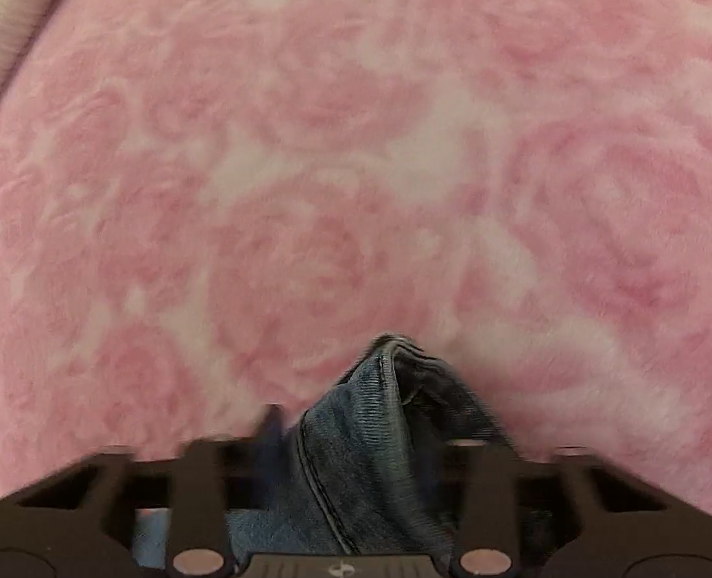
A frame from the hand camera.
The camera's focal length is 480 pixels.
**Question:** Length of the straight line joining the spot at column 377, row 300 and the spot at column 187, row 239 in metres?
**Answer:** 0.147

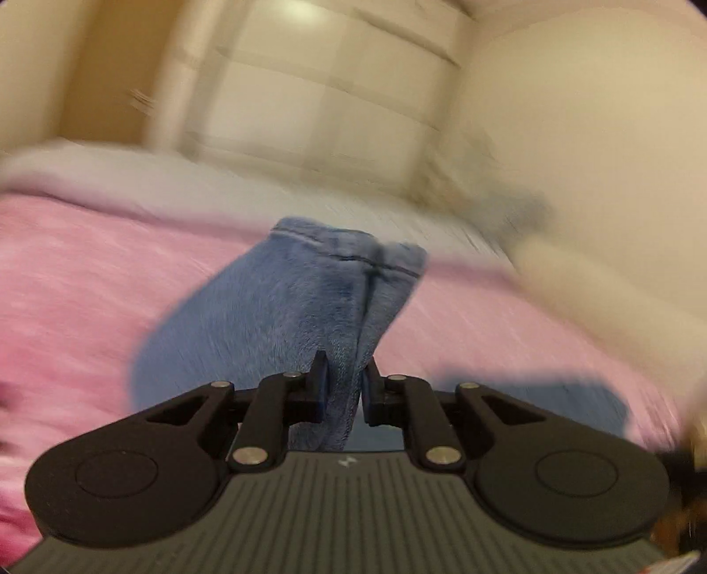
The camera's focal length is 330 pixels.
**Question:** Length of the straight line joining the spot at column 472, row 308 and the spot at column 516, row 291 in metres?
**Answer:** 0.524

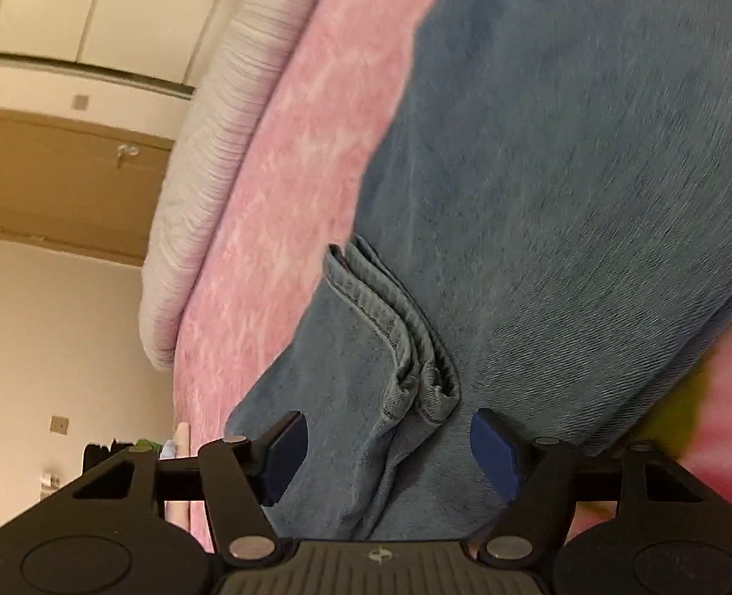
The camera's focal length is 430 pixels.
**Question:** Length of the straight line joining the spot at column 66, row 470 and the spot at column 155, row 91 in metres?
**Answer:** 1.859

